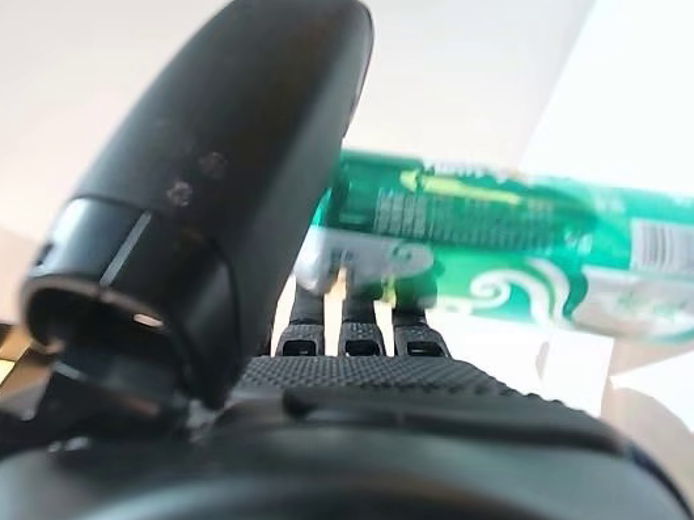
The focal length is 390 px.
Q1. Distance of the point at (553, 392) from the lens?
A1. 25.6 centimeters.

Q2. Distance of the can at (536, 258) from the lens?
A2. 13.6 centimeters.

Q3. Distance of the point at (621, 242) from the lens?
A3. 13.7 centimeters.

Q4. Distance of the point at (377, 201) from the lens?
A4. 13.1 centimeters.

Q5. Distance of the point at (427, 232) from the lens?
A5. 13.3 centimeters.

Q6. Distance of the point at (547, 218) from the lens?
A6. 13.6 centimeters.

